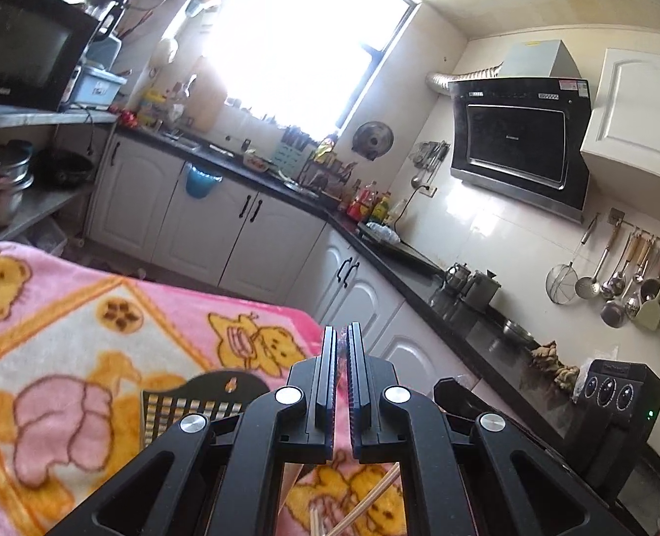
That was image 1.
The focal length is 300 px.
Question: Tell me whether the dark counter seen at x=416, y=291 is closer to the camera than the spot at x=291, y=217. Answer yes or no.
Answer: Yes.

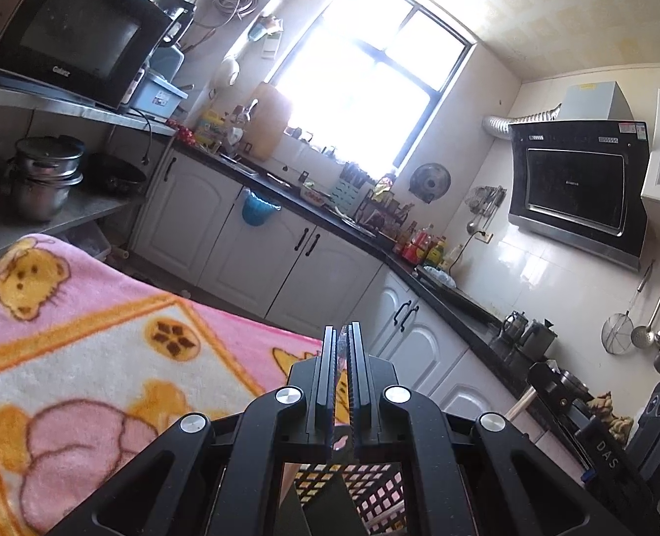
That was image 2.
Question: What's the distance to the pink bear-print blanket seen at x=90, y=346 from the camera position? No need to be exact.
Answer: Around 28 cm.

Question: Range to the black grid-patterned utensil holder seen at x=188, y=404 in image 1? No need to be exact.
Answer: Around 24 cm.

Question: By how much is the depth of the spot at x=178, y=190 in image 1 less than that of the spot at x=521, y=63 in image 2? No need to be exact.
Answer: 38 cm.

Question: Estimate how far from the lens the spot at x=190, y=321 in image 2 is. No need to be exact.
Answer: Around 47 cm.

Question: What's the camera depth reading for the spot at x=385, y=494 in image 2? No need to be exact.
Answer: Around 23 cm.

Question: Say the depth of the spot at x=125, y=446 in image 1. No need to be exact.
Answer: Around 25 cm.

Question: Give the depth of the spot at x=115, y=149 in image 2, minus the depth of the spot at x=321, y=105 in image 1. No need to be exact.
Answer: -80 cm.

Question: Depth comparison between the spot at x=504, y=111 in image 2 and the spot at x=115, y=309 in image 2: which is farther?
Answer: The spot at x=504, y=111 in image 2.

